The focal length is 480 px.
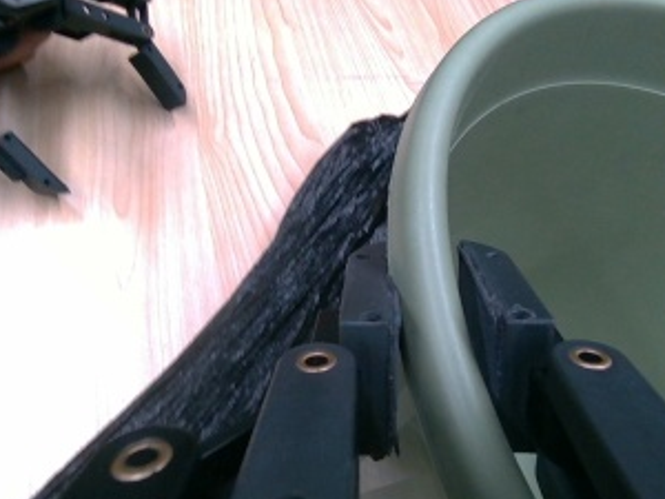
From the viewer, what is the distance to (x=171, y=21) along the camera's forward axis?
390 millimetres

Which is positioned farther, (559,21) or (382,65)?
(382,65)

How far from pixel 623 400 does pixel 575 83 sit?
0.524ft

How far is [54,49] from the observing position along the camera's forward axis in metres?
0.35

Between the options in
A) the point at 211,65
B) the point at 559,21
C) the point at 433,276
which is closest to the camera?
the point at 433,276

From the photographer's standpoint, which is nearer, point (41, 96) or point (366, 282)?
point (366, 282)

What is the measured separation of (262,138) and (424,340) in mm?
286

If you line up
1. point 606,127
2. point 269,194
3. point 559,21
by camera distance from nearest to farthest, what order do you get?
1. point 559,21
2. point 606,127
3. point 269,194

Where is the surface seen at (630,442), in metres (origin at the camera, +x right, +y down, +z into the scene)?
(0.033, 0.022, 0.050)

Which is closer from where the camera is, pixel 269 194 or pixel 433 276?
pixel 433 276

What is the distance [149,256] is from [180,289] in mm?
28

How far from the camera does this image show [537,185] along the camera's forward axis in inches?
7.88

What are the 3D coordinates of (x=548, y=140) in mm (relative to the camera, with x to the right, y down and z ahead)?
(90, -45, 191)

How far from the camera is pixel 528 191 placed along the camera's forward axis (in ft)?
0.66

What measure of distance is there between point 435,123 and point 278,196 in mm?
216

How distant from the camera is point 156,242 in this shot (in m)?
0.29

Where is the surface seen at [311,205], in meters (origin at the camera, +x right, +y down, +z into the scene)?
(-0.011, -0.026, 0.283)

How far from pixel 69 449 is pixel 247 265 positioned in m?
0.12

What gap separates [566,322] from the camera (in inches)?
8.87

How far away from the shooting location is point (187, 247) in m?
0.29

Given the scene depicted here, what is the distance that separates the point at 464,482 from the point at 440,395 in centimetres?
1.3

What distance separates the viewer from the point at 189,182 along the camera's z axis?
1.037ft

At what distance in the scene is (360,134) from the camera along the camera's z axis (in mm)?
308
